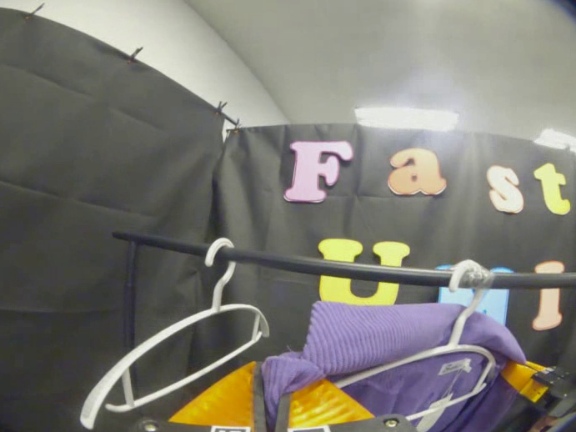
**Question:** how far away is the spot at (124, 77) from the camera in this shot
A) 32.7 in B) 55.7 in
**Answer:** A

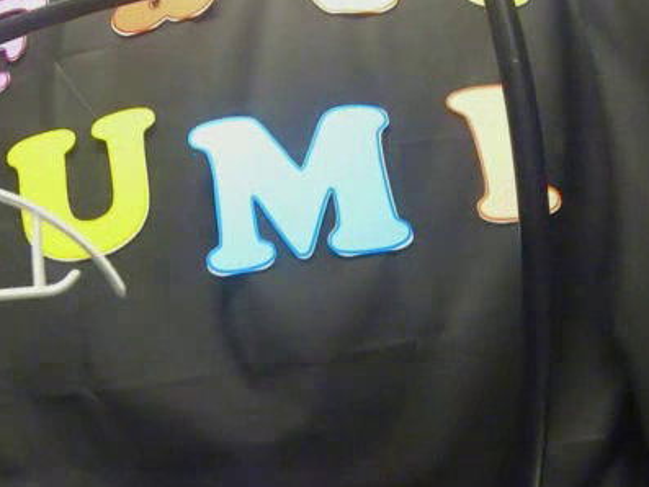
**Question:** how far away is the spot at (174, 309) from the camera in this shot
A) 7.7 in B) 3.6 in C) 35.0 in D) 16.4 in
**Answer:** C

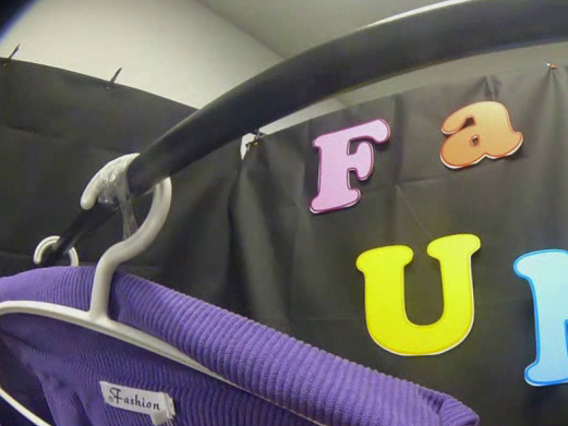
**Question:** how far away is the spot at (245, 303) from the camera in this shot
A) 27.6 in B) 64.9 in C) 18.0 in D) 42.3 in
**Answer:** D

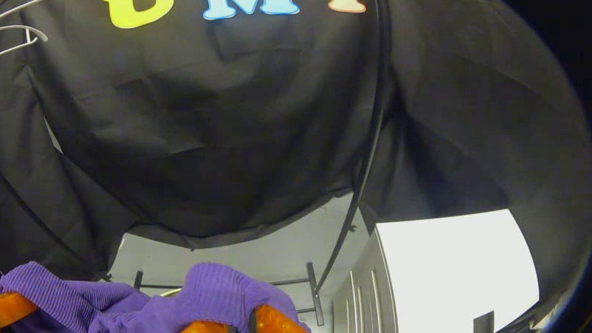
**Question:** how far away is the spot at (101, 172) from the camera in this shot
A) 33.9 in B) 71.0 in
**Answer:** A

